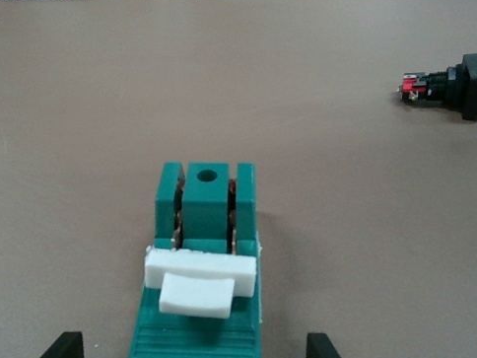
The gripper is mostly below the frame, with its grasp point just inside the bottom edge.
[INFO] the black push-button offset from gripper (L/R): Right: 19.1 cm
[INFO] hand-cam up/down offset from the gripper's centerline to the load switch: Up: 3.5 cm
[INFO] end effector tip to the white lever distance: 5.3 cm
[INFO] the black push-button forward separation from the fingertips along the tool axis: 14.2 cm
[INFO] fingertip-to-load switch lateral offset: Right: 0.3 cm
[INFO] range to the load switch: 11.9 cm
